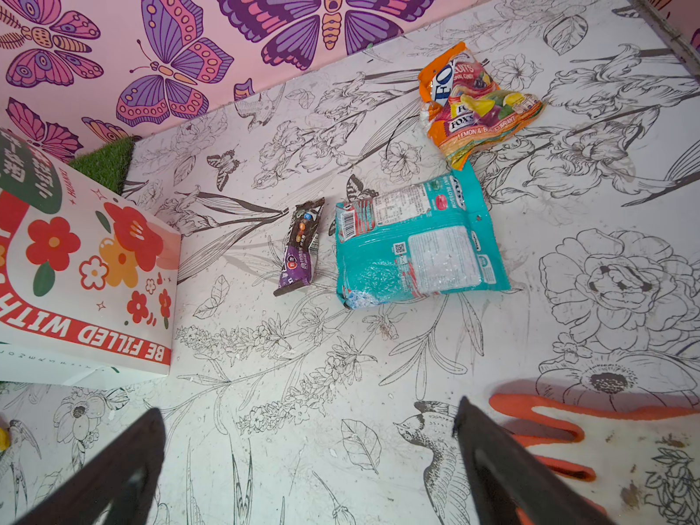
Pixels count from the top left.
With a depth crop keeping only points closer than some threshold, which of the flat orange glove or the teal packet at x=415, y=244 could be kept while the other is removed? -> The flat orange glove.
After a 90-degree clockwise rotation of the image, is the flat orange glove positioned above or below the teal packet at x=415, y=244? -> Below.
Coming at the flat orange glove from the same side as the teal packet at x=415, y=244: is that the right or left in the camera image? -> Left.
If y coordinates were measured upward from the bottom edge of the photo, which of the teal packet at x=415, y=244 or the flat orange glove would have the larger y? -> The teal packet.
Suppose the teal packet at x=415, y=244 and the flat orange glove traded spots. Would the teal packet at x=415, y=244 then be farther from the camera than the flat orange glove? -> No.
